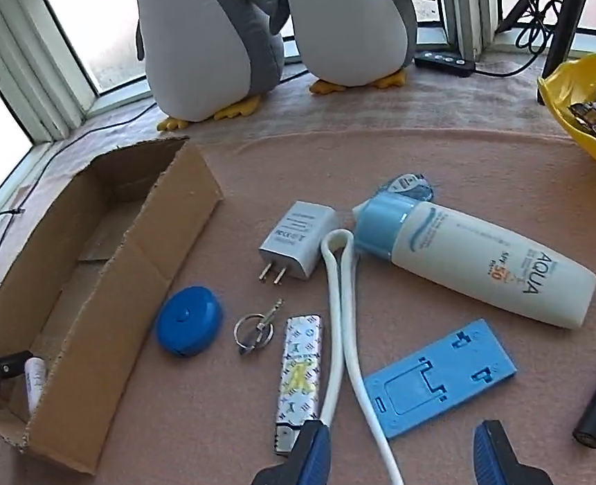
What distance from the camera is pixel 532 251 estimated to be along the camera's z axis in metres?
0.206

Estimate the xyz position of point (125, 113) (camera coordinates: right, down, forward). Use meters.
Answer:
(-0.298, -0.224, 0.663)

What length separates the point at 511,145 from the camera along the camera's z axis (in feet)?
0.992

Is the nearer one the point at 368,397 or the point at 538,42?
the point at 368,397

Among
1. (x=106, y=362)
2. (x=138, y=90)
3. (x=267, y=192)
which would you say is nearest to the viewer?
(x=106, y=362)

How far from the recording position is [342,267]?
0.258m

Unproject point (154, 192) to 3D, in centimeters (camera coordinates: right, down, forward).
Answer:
(-10.3, -3.7, 29.2)

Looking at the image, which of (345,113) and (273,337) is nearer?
(273,337)

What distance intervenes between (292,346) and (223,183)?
20.3 centimetres

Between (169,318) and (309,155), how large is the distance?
181 millimetres

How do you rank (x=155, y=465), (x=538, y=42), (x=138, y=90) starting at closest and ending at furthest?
(x=155, y=465) → (x=538, y=42) → (x=138, y=90)

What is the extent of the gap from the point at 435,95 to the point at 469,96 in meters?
0.033

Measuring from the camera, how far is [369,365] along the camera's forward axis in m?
0.222

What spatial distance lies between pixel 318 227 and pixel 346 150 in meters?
0.113

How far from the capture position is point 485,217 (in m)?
0.262

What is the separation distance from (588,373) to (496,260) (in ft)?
0.255

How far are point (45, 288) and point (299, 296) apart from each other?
0.886 feet

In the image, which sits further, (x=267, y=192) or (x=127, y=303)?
(x=267, y=192)

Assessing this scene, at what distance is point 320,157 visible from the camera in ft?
1.195

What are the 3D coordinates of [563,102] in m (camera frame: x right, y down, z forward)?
(0.191, -0.117, 0.270)

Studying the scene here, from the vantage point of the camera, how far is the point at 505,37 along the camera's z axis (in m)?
0.408

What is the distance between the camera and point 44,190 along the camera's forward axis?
1.963ft

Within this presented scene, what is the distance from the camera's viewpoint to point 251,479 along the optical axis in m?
0.202
